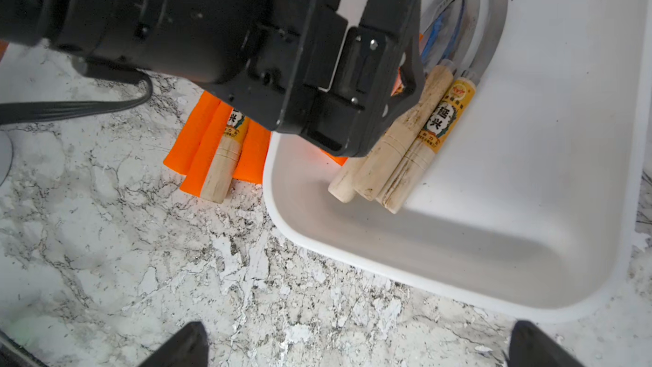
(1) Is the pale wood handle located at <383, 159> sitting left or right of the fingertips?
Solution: Right
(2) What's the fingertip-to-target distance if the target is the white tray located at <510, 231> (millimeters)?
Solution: 214 mm
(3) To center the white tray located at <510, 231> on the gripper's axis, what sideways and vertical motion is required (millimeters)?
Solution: Right 133 mm, down 77 mm
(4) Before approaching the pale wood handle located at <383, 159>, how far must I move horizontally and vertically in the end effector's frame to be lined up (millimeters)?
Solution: Right 27 mm, down 29 mm
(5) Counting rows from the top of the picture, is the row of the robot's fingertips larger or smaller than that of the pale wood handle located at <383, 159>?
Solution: Larger
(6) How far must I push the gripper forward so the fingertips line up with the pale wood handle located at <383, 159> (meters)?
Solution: 0.177 m
